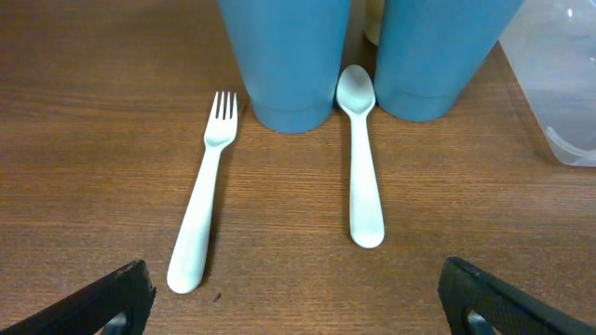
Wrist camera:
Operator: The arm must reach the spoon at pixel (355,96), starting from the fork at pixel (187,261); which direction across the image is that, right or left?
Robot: Right
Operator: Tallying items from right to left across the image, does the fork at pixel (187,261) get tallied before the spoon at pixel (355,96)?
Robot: No
